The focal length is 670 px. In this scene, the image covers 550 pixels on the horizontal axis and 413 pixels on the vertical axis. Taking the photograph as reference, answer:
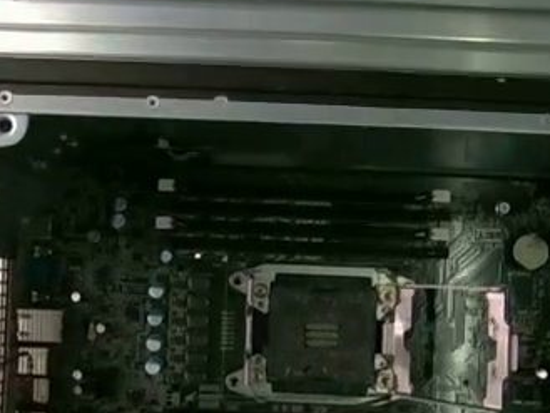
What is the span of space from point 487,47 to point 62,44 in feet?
0.84

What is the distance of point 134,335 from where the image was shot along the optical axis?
1.180ft

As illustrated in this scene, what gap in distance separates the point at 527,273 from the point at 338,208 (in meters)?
0.11

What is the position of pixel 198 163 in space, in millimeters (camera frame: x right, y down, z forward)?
(-43, -24, 370)

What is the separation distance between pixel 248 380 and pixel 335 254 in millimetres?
84

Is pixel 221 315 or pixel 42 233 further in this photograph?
pixel 221 315

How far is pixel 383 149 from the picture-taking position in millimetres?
326

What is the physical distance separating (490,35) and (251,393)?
0.842 feet

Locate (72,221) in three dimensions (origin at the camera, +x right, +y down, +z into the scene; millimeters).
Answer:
(-113, 8, 365)

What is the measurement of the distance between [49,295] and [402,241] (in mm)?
197

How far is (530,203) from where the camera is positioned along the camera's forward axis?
38.4 cm

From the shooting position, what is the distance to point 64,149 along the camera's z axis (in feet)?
1.02

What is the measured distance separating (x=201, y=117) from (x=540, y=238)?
23.3 cm

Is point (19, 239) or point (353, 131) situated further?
point (19, 239)

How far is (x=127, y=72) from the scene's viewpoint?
222mm

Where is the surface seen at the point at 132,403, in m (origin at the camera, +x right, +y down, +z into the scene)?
(-0.079, 0.109, 0.356)

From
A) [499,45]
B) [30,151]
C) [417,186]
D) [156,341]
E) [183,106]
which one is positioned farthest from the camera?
[499,45]

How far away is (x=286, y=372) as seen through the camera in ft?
1.18

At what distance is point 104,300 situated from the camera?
0.36m

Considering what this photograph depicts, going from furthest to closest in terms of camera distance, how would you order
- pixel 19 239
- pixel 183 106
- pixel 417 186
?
1. pixel 417 186
2. pixel 19 239
3. pixel 183 106

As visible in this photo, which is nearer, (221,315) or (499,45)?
(221,315)

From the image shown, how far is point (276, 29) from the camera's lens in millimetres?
407

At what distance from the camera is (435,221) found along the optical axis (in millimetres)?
370
